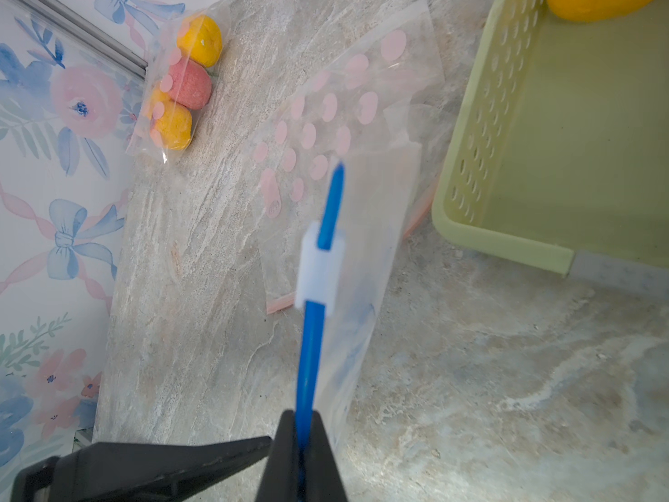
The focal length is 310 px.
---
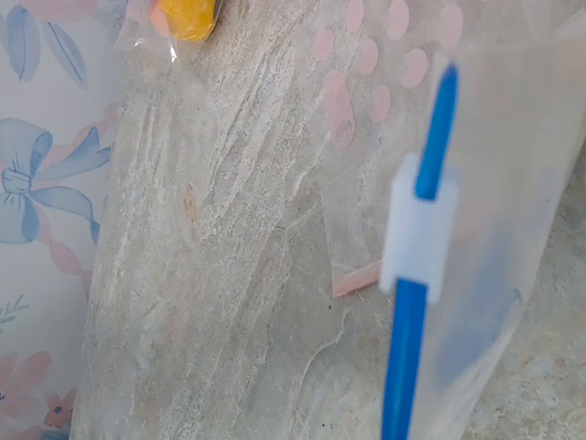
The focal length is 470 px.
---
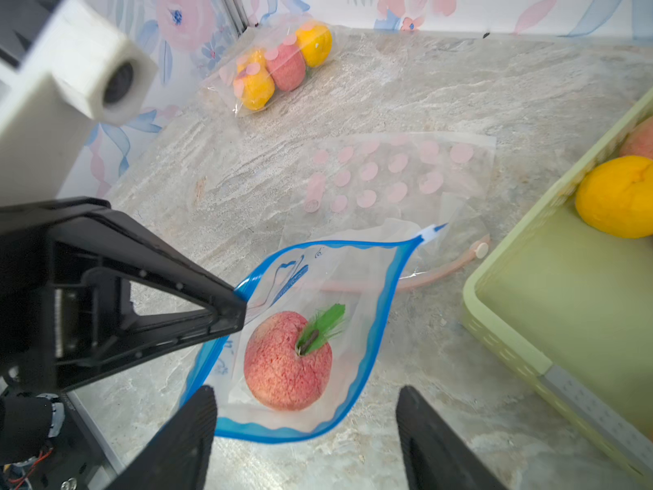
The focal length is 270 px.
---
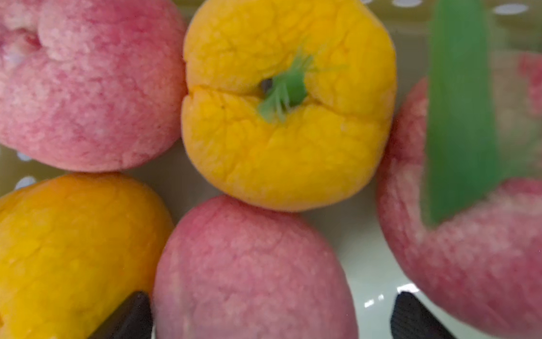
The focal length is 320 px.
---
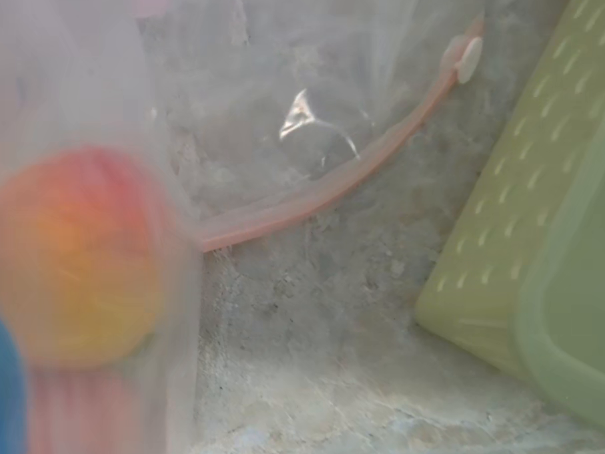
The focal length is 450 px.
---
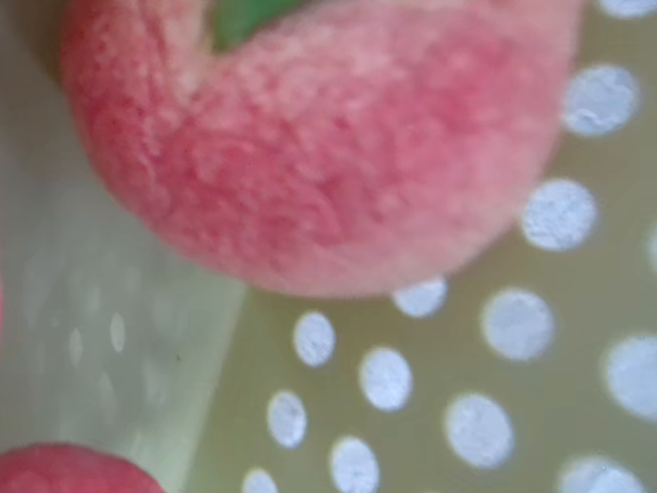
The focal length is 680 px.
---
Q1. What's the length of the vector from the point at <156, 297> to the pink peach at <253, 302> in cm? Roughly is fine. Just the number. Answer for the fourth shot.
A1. 3

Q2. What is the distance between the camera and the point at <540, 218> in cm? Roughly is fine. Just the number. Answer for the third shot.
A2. 26

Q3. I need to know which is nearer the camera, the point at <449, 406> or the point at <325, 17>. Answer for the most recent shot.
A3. point at <325, 17>

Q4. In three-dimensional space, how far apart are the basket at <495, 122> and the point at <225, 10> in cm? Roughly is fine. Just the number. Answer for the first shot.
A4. 50

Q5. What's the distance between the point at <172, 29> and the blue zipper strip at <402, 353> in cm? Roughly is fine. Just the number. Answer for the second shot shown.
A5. 48

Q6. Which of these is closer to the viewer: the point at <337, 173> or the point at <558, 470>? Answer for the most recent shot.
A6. point at <337, 173>

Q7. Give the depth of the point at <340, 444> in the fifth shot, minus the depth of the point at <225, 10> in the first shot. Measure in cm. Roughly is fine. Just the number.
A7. -30

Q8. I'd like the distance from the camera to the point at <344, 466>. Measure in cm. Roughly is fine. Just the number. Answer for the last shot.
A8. 12

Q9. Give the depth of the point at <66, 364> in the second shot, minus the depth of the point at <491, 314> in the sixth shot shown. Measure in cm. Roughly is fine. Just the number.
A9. 59

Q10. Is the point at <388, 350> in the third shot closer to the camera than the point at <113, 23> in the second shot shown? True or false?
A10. true

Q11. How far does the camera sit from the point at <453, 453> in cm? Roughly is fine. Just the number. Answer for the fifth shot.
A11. 21

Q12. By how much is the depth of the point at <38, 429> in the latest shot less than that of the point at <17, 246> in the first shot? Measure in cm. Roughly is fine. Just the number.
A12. 35

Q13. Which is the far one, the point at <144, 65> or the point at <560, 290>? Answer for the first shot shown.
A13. point at <144, 65>

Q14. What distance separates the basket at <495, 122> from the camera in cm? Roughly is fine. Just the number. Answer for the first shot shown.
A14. 22

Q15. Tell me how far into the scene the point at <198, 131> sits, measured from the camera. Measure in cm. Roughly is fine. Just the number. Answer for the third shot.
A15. 52

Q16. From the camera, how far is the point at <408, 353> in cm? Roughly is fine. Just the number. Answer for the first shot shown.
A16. 26

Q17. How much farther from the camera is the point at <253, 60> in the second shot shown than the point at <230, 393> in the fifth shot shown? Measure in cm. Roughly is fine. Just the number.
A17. 27

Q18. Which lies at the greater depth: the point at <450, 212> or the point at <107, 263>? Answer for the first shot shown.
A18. point at <107, 263>

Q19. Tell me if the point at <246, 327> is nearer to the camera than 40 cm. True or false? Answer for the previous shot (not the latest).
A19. true

